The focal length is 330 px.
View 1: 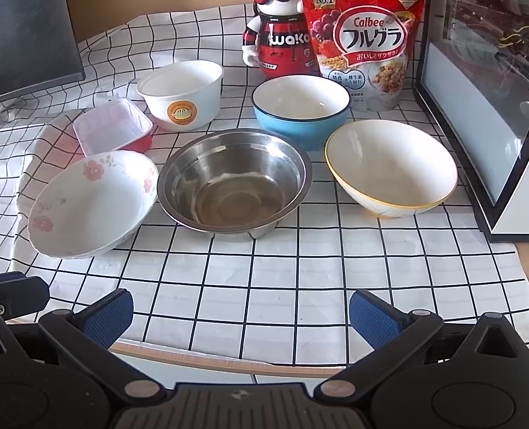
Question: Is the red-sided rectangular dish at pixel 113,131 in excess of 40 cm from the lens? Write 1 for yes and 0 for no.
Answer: 1

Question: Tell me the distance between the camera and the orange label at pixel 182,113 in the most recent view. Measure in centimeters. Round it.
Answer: about 49 cm

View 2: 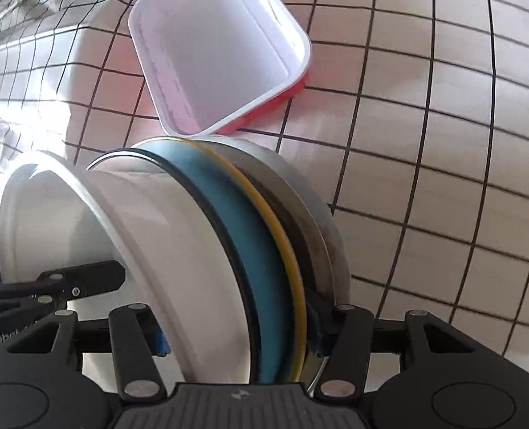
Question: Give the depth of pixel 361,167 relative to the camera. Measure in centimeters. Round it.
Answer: about 21 cm

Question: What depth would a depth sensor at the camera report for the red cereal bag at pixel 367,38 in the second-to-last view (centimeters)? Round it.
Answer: about 47 cm

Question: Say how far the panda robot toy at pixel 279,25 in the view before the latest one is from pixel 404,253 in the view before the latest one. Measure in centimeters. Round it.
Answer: about 38 cm

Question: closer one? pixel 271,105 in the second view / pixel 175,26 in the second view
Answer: pixel 271,105 in the second view

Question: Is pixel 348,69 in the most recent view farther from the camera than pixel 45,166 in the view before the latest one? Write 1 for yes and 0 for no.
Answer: 0

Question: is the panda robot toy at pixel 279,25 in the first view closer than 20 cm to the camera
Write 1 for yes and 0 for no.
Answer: 0

